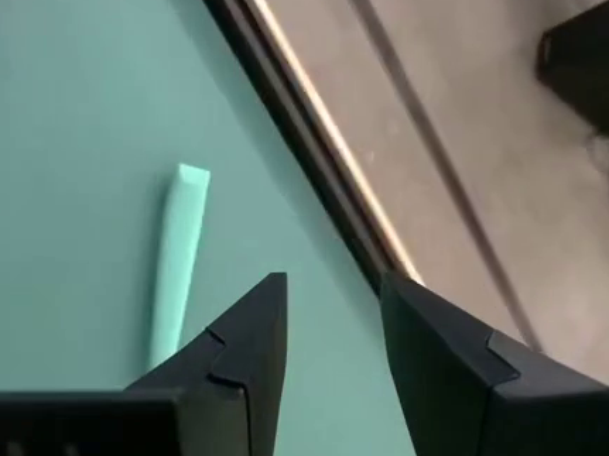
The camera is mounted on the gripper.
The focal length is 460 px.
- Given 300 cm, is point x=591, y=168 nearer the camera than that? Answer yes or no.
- Yes.
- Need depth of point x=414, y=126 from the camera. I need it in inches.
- Roughly 62.2 in.
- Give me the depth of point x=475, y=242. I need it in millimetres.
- 1654 mm or so.
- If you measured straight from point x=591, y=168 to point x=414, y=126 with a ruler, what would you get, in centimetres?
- About 112.3 cm apart.
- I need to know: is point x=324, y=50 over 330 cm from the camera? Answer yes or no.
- No.
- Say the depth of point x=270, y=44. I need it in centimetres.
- Depth: 27.2 cm.
